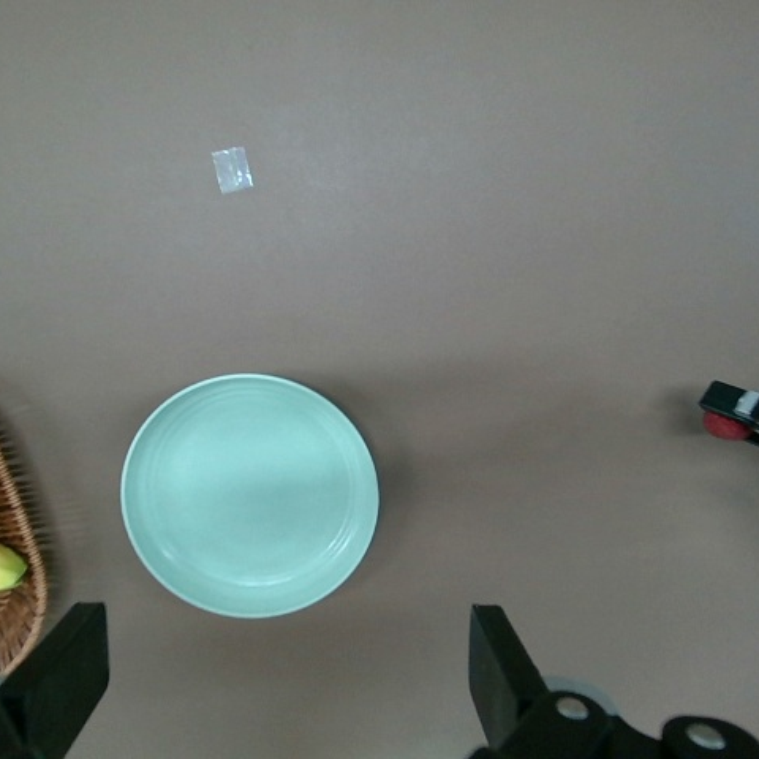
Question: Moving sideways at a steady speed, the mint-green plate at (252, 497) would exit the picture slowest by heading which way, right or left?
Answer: right

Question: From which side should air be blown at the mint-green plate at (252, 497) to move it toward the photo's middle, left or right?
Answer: left

